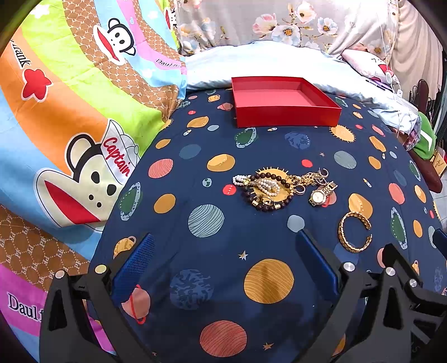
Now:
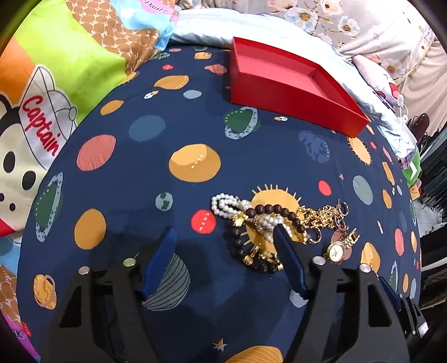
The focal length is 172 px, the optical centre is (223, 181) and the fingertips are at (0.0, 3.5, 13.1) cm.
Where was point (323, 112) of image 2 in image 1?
[304, 116]
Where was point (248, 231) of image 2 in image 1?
[254, 190]
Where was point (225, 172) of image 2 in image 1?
[238, 164]
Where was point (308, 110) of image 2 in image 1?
[290, 118]
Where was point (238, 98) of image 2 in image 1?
[242, 124]
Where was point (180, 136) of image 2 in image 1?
[210, 152]
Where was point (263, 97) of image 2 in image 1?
[257, 118]
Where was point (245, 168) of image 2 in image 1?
[250, 161]
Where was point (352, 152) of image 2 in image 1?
[333, 136]
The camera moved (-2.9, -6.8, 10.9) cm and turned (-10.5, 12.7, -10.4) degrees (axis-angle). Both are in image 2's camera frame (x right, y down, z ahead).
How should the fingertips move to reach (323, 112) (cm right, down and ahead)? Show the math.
In image 1: (304, 116)
Lens distortion: too large to triangulate
Estimated depth ≈ 21.0 cm
Right of the camera ≈ 14.8 cm
Down from the camera ≈ -10.2 cm
Offset = (right, down, depth) − fingertips = (14.8, -10.2, 21.0) − (0.0, 3.5, 13.1) = (14.8, -13.7, 7.9) cm
Would closing now pinch that exact spot? no
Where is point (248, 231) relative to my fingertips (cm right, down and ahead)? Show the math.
In image 1: (254, 190)
Lens distortion: small
With the camera's turn undone = (254, 190) rotated by (10.5, -12.7, 10.4) degrees = (216, 160)
Shift in y = 160 − 231 = -71 px
Pixels from centre = 160 − 181 = -21 px
Depth = (focal length × move down − pixels from centre × move ahead) ÷ shift = (172 × (-6.8) − (-21) × 10.9) ÷ (-71) = (-1169.6 − (-228.9)) ÷ (-71) = -940.7 ÷ (-71) = 13.2 cm
Right of the camera = (x − centre x) × depth ÷ focal length = (248 − 223) × 13.2 ÷ 172 = 1.9 cm
Down from the camera = (y − centre y) × depth ÷ focal length = (231 − 181) × 13.2 ÷ 172 = 3.8 cm
Offset = (right, down, depth) − fingertips = (1.9, 3.8, 13.2) − (0.0, 3.5, 13.1) = (1.9, 0.3, 0.1) cm
Would closing now pinch that exact spot? yes
